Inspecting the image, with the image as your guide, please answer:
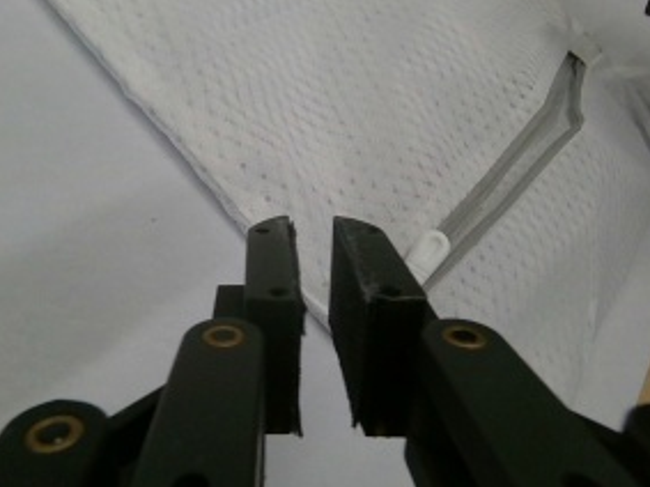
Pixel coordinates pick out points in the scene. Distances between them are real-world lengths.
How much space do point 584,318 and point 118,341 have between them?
19.8 cm

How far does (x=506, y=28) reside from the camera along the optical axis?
28.5cm

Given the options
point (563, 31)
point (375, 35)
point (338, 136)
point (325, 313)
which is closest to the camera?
point (325, 313)

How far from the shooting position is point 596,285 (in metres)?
0.25

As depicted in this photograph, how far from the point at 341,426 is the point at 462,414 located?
0.345 ft

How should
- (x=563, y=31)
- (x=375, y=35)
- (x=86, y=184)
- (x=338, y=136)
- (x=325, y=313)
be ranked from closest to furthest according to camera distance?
(x=86, y=184), (x=325, y=313), (x=338, y=136), (x=375, y=35), (x=563, y=31)

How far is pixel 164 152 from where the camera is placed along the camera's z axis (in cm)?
16.0

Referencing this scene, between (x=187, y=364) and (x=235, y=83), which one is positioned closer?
(x=187, y=364)

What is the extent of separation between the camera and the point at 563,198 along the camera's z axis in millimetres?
251

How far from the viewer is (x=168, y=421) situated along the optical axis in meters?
0.05

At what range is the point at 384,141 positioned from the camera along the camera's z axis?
8.18 inches

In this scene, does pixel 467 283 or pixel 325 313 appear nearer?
pixel 325 313

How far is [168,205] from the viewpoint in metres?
0.15

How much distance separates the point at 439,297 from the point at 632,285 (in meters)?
0.14

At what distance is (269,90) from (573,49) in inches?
8.49

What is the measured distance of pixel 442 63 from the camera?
0.24m

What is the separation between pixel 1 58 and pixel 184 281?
9.0cm

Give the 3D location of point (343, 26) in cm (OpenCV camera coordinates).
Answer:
(0.7, -9.5, 22.1)

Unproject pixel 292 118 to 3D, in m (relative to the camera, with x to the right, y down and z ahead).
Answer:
(-0.013, -0.047, 0.189)

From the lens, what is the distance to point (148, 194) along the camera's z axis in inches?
5.99

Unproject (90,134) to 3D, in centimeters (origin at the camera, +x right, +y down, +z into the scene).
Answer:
(-7.4, -3.5, 15.0)

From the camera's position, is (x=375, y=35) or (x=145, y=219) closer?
(x=145, y=219)
